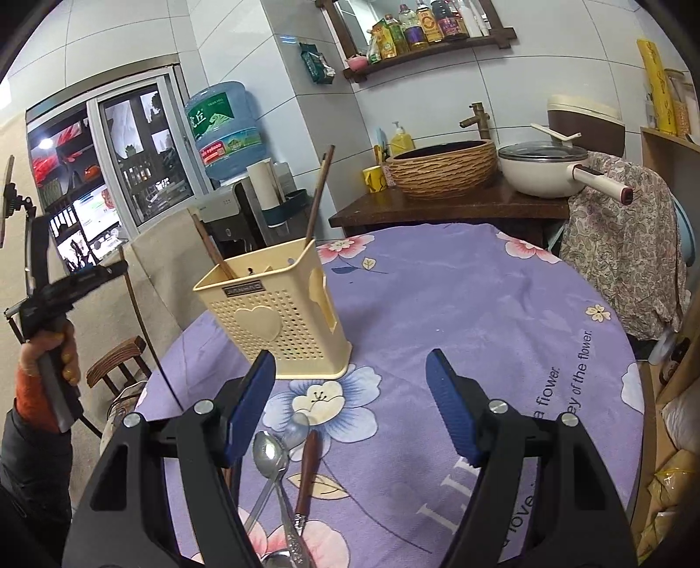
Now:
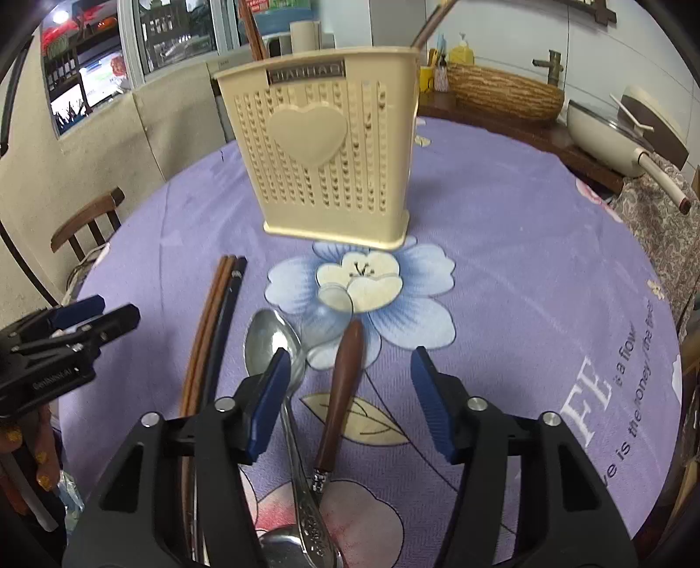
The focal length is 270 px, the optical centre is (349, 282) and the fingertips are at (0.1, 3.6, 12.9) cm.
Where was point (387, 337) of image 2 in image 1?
[335, 437]
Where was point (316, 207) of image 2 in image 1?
[283, 360]
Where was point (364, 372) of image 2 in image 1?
[321, 459]
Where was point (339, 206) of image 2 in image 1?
[295, 358]
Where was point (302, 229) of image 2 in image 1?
[280, 374]
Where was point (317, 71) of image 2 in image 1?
[249, 288]
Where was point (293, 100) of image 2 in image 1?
[244, 305]
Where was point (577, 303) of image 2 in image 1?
[482, 379]
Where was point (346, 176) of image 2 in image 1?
[291, 341]
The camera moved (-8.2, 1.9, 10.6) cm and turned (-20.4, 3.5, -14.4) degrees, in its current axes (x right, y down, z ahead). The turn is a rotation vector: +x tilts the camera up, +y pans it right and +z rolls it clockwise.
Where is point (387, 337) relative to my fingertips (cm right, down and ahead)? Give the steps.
Match in image 1: (335, 437)
Lens distortion: too large to triangulate
Depth ~ 16.9 cm
Right of the camera ~ 2.5 cm
Down from the camera ~ 3.6 cm
Offset = (right, down, depth) - fingertips = (2.5, 3.6, 16.9) - (0.1, 3.6, 12.9) = (2.4, 0.0, 4.0) cm
Between the fingers? no
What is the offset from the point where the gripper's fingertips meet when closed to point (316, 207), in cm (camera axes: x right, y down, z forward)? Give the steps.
Match in image 1: (283, 360)
Lens distortion: too large to triangulate
Depth ~ 21.4 cm
Right of the camera ~ -2.7 cm
Down from the camera ~ -6.1 cm
Offset = (right, down, depth) - fingertips = (-2.7, -6.1, 21.4) - (0.1, 3.6, 12.9) = (-2.8, -9.7, 8.5) cm
Between the fingers? no
